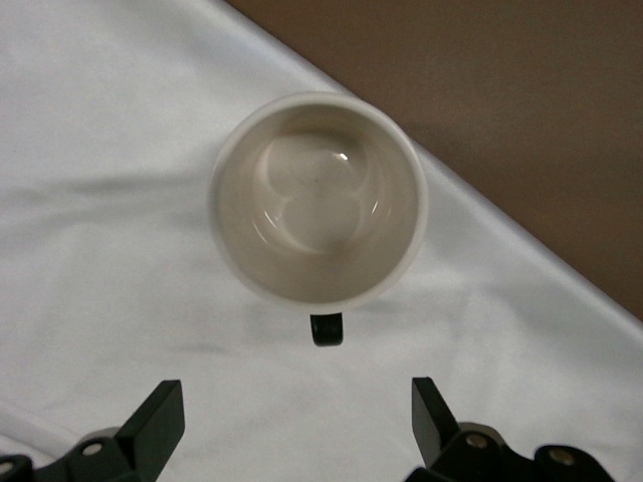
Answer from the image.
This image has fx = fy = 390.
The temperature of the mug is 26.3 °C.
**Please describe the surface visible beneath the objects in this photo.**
The surface is covered by a smooth white cloth, with a plain brown area beyond its diagonal edge.

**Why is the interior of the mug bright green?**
The interior of the mug is not bright green; it is an off-white or cream colour.

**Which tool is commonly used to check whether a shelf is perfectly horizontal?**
A spirit level

**Distance of the spot at x=119, y=275 from the lens? [inches]**
Roughly 9.8 inches from the viewpoint.

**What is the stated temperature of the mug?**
26.3 °C

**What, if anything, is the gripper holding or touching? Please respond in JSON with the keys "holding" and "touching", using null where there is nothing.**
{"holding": null, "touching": null}

**I need to know: is the spot at x=159, y=429 nearer the camera than the spot at x=470, y=334 is?**
Yes.

